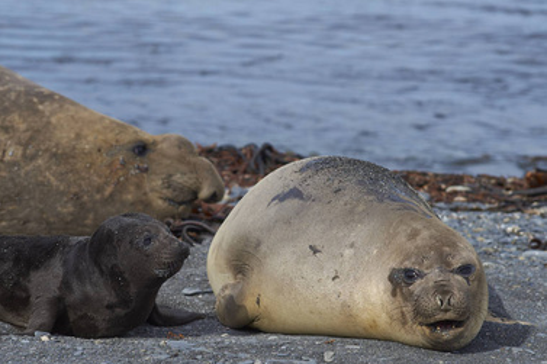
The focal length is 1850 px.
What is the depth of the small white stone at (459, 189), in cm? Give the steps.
Opposite edges: (445, 189), (470, 188)
Actual size ≈ 21.2 cm
Apparent size = √((470 - 445)² + (189 - 188)²) = 25 px
Depth = focal length · actual size / apparent size = 1850 · 21.2 / 25 = 1568.8 cm
